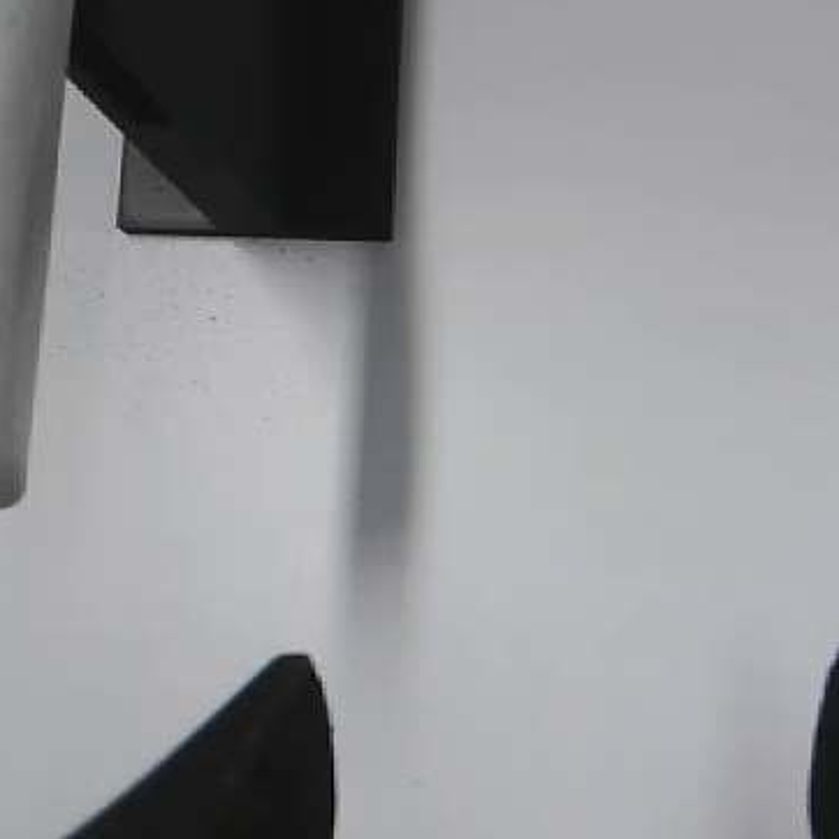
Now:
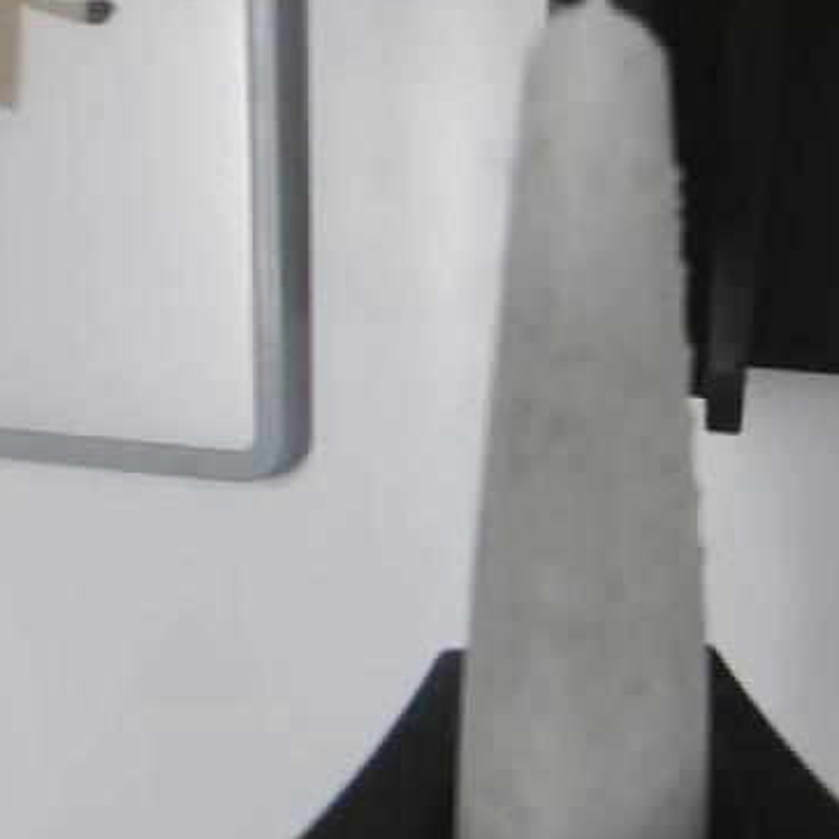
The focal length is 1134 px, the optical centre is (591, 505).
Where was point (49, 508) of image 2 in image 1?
out of view
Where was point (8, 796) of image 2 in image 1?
out of view
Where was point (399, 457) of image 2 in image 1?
hidden
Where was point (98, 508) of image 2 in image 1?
out of view
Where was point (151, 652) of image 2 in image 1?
out of view
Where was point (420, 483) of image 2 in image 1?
hidden
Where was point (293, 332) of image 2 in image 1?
out of view
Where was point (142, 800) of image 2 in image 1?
out of view
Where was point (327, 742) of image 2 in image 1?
out of view
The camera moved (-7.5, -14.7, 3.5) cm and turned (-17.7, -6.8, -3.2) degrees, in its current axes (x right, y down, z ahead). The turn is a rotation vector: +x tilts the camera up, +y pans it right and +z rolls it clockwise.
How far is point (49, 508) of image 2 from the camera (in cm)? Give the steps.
In image 1: out of view, so can't triangulate
Estimated depth ≈ 29.1 cm
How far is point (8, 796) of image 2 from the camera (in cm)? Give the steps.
In image 1: out of view, so can't triangulate
Estimated depth ≈ 31.3 cm
